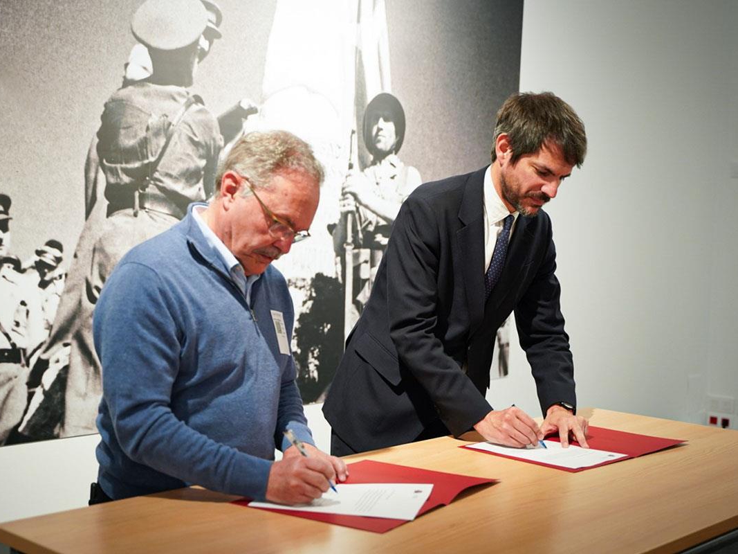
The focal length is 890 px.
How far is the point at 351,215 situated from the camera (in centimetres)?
387

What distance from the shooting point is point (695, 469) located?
215 cm

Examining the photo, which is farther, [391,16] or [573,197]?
[573,197]

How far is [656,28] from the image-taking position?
599cm

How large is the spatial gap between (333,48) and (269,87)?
421 mm

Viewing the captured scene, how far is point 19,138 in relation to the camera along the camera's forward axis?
107 inches

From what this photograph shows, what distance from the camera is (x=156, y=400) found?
1.61 m

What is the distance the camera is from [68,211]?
2.86 m

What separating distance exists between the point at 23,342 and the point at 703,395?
535 cm

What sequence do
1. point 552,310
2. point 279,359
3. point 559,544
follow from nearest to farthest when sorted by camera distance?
point 559,544 → point 279,359 → point 552,310

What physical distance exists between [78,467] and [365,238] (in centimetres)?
157

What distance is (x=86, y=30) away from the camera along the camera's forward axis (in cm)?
287

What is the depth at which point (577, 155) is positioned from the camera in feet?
7.76

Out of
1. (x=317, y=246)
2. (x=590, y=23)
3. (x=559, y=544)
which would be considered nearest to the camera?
(x=559, y=544)

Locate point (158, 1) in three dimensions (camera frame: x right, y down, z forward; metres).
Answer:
(-0.73, -0.95, 3.05)

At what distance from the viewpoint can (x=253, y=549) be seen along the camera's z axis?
1.42m

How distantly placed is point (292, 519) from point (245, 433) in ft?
0.94

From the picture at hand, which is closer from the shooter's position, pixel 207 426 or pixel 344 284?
pixel 207 426

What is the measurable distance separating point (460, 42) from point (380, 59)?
571mm

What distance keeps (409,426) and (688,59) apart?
4833 millimetres

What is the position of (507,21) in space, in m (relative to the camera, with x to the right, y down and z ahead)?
(0.72, -1.32, 4.61)

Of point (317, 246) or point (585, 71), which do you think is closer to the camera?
point (317, 246)

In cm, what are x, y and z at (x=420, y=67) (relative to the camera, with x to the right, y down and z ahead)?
(24, -99, 418)
